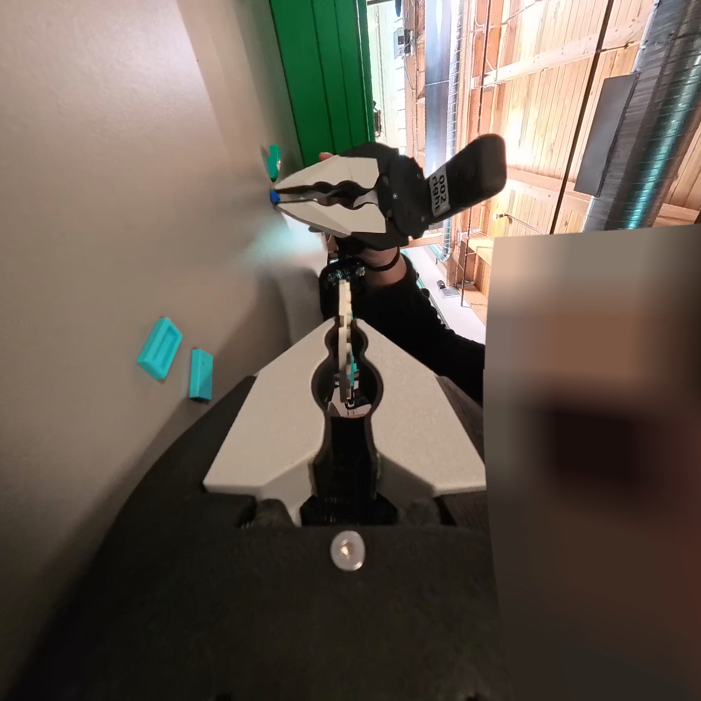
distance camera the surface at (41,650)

4.7 cm.

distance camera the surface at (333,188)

24.4 cm.

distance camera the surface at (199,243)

11.3 cm.

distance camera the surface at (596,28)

295.8 cm.

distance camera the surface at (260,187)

20.5 cm.

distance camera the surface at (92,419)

6.1 cm.

